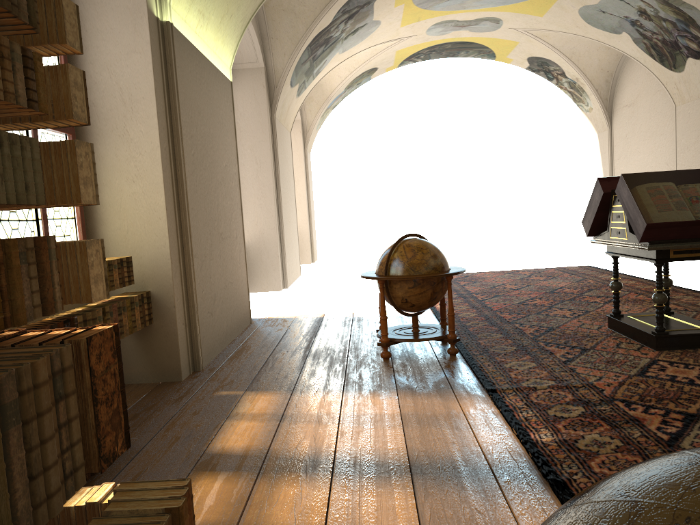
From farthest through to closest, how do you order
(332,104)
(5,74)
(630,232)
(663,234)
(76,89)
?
(332,104)
(630,232)
(663,234)
(76,89)
(5,74)

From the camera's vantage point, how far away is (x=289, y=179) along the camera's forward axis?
54.9 ft

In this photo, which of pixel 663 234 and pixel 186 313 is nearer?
pixel 663 234

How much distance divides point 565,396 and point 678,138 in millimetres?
14955

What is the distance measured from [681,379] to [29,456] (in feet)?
17.7

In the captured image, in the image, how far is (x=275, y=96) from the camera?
14427 mm

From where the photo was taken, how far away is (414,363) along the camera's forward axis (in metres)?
6.85

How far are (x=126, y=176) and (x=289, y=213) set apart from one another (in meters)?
9.81

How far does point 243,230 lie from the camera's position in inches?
396

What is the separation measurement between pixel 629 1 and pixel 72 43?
1633 centimetres

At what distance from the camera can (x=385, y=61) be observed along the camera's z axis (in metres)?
21.8

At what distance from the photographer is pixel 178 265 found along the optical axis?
6.84 meters

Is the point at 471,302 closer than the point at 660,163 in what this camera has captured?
Yes

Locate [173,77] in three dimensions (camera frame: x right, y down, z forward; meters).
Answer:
(-1.98, -2.21, 6.81)

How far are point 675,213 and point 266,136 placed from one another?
990cm

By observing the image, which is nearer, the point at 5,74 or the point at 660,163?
the point at 5,74

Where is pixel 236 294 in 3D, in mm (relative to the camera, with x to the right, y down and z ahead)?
(-1737, 302, 9303)

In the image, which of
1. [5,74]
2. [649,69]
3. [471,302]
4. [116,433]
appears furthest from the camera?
[649,69]

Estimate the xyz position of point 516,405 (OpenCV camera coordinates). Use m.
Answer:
(1.41, 1.10, 5.13)

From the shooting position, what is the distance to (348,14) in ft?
48.3

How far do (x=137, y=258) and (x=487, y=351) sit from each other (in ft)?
13.4

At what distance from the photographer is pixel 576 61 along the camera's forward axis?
68.1 feet

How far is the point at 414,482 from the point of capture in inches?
151
